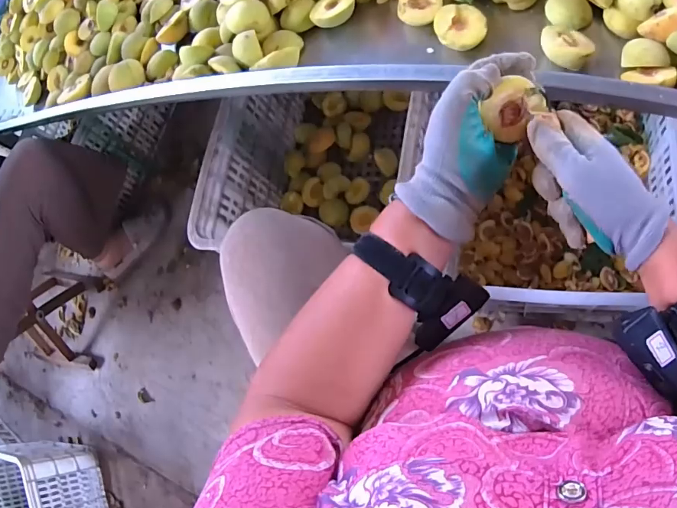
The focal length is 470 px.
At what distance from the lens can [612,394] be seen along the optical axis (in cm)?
26.5

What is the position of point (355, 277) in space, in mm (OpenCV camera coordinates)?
(12, 17, 352)

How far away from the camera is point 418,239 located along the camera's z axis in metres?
0.35

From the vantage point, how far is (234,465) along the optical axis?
25.9 cm

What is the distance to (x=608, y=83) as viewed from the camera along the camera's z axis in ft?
1.27

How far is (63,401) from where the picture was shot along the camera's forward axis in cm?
119.6

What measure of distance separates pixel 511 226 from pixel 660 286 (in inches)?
17.77

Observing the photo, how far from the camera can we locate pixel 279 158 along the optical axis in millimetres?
1013

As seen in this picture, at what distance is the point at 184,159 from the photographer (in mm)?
1221

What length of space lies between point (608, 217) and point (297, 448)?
0.861 ft

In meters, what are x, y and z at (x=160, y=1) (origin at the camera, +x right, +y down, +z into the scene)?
(-0.342, -0.433, 0.703)

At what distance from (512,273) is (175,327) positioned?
2.588ft

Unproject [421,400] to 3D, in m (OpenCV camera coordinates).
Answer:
(0.057, 0.104, 0.320)

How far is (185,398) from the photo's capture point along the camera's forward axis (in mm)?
1049

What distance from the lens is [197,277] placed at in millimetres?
1102

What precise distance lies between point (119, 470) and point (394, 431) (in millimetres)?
1143
